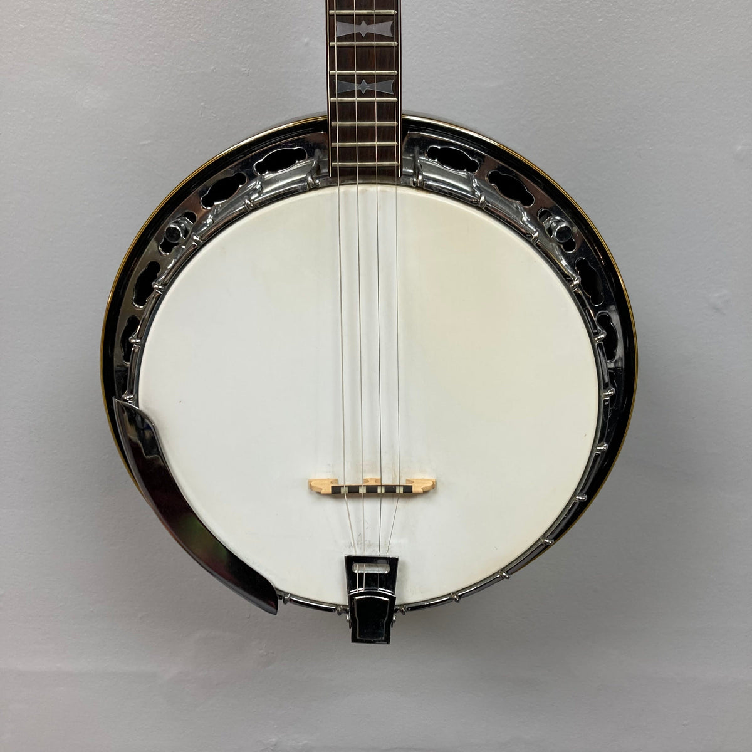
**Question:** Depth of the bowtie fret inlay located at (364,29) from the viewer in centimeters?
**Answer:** 65.9 centimeters

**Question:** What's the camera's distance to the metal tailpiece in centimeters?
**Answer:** 70.7 centimeters

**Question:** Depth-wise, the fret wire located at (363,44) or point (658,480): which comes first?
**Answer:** The fret wire located at (363,44)

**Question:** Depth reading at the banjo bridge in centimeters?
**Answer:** 70.2 centimeters

